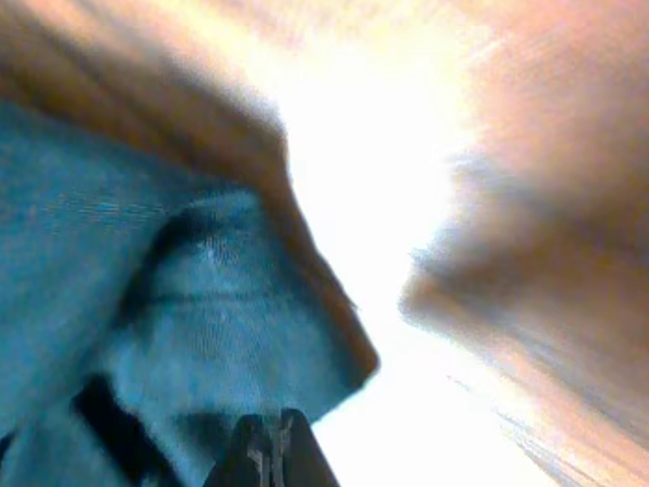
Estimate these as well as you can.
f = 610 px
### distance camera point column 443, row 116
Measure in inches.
4.2in

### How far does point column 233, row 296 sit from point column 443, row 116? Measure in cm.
5.3cm

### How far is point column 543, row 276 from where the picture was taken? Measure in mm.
106mm

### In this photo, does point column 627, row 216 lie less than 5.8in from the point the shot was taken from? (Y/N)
Y

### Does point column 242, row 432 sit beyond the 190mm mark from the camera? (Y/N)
N

